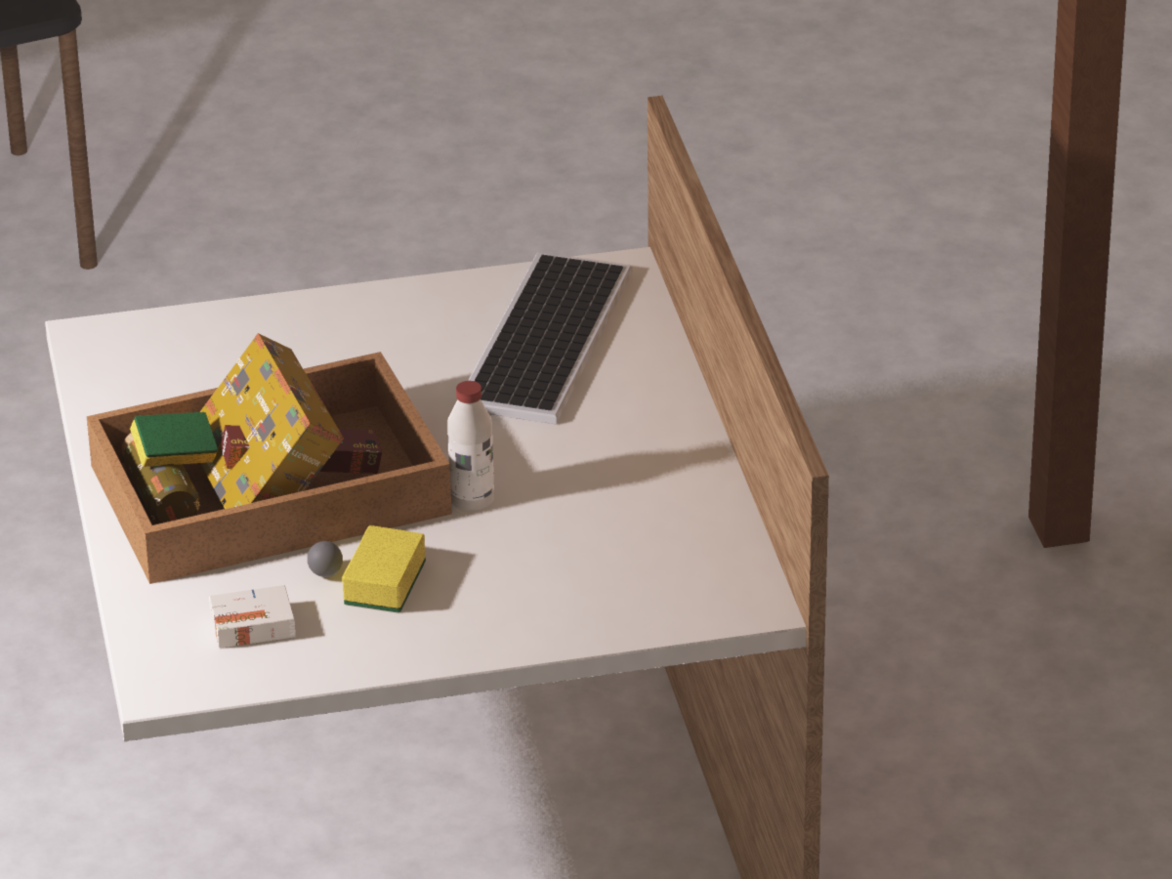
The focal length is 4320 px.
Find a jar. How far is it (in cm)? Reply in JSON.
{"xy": [161, 486], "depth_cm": 518.8}
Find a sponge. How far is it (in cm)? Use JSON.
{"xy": [384, 568], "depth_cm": 508.4}
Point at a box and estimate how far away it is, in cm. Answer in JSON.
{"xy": [269, 426], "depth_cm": 518.6}
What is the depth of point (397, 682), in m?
4.975
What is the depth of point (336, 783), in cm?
583.2
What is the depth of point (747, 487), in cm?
527.8
